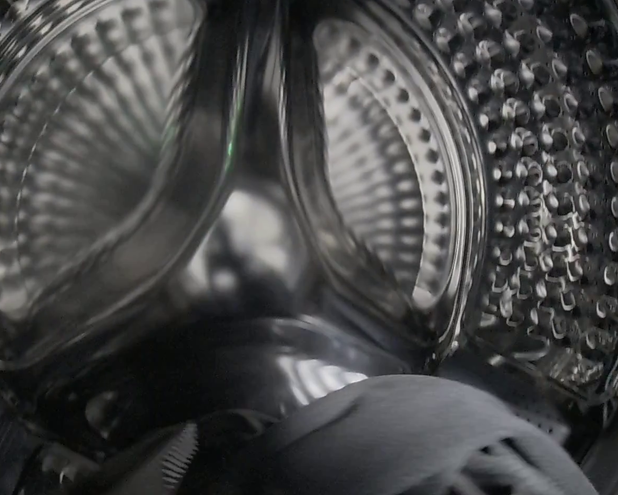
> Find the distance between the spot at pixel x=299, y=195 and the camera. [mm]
174 mm from the camera.
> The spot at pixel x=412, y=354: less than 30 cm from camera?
Yes
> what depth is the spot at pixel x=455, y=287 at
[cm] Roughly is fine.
Depth: 27 cm.
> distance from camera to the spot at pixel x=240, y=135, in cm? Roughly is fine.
I'd estimate 16 cm.
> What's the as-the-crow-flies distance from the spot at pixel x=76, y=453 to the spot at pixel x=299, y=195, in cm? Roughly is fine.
It comes to 29 cm.
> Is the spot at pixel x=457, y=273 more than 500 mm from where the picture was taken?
No
